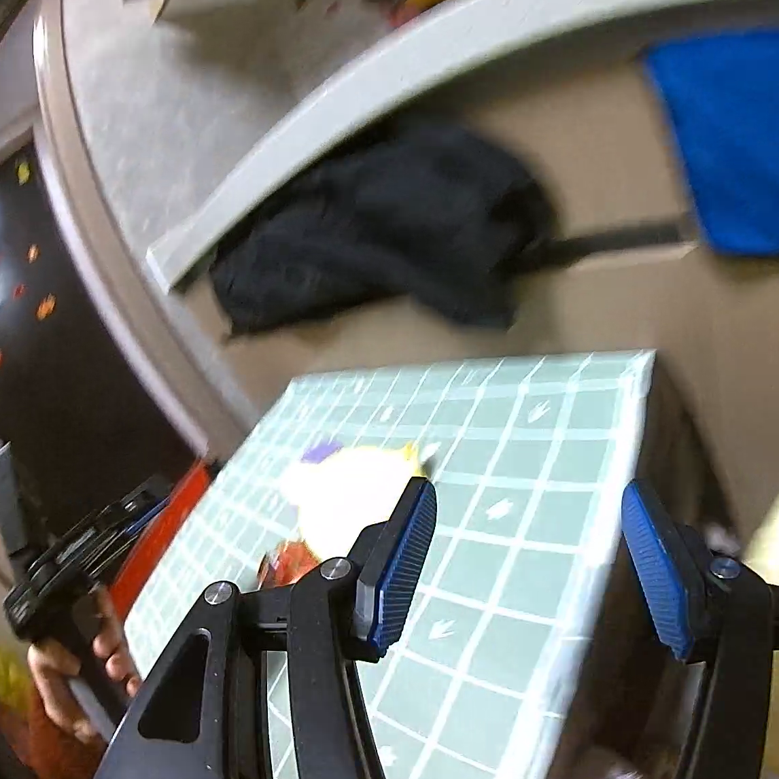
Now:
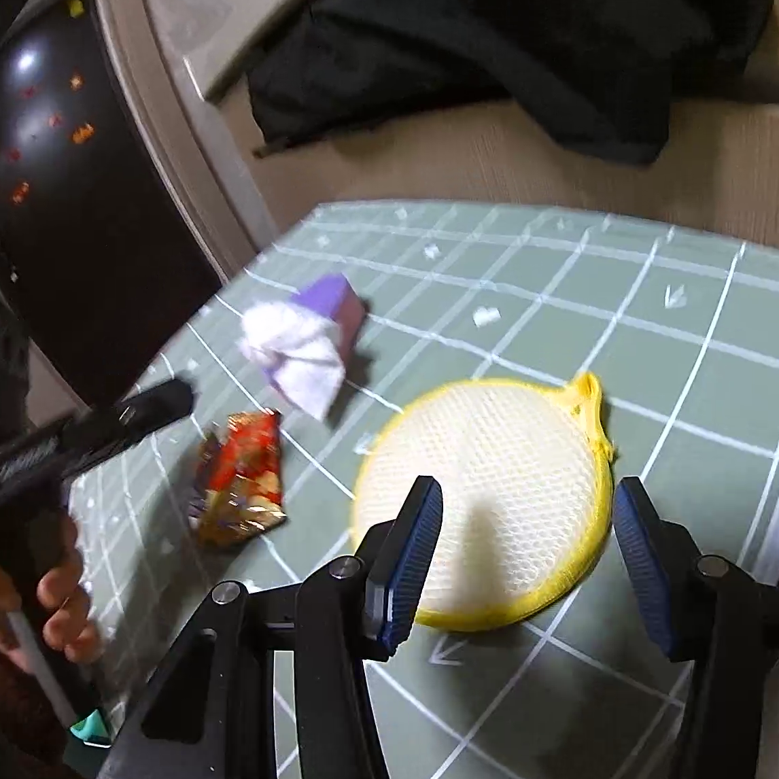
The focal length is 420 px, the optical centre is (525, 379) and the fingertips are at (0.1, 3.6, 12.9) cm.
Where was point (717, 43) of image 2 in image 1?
[523, 241]
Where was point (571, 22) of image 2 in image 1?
[435, 248]
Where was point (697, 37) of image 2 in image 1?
[511, 240]
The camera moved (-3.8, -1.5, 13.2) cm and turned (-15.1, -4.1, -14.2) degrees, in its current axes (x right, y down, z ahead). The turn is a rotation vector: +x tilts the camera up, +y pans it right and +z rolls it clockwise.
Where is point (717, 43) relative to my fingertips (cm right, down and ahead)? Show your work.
Match in image 1: (523, 241)
Lens distortion: too large to triangulate
Depth: about 14.1 cm
Right of the camera: about 9.5 cm
Down from the camera: about -16.7 cm
Offset = (right, down, depth) - fingertips = (9.5, -16.7, 14.1) - (0.1, 3.6, 12.9) = (9.4, -20.3, 1.2) cm
If I closed now, would that point be between the fingertips? no
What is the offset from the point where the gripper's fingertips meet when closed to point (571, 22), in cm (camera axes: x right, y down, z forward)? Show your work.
Match in image 1: (435, 248)
Lens distortion: too large to triangulate
Depth: about 16.2 cm
Right of the camera: about 2.4 cm
Down from the camera: about -19.0 cm
Offset = (right, down, depth) - fingertips = (2.4, -19.0, 16.2) - (0.1, 3.6, 12.9) = (2.3, -22.6, 3.3) cm
If I closed now, would that point be between the fingertips? no
